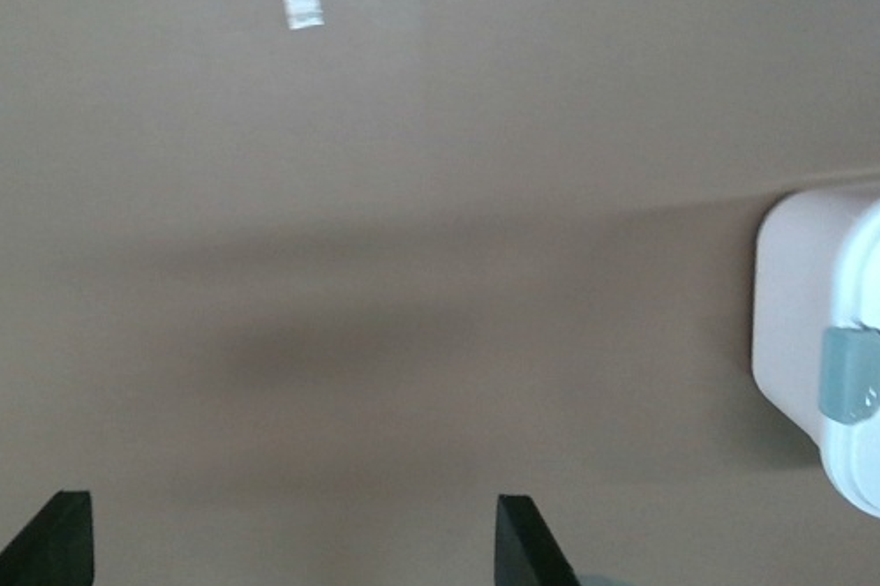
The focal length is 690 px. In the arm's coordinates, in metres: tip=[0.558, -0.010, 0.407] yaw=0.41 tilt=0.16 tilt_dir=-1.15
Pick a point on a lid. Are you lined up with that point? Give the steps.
Lid: pixel (861, 341)
Spot straight below the gripper: (325, 207)
Offset right in the picture ≈ 0.345 m
Offset up in the picture ≈ -0.071 m
Picture right, in the arm's axes = (cos(yaw), sin(yaw)) = (cos(0.41), sin(0.41)) = (0.917, 0.399)
Picture up, in the arm's axes = (-sin(yaw), cos(yaw)) = (-0.399, 0.917)
Move = offset right × picture right + offset up × picture up = 0.345 × (0.917, 0.399) + (-0.071) × (-0.399, 0.917) = (0.345, 0.073) m
New position = tip + move = (0.558, -0.010) + (0.345, 0.073) = (0.903, 0.063) m
Distance to move = √(0.345² + 0.073²) = 0.353 m
Lined up (within 0.02 m)? 0.353 ≥ 0.02, so no
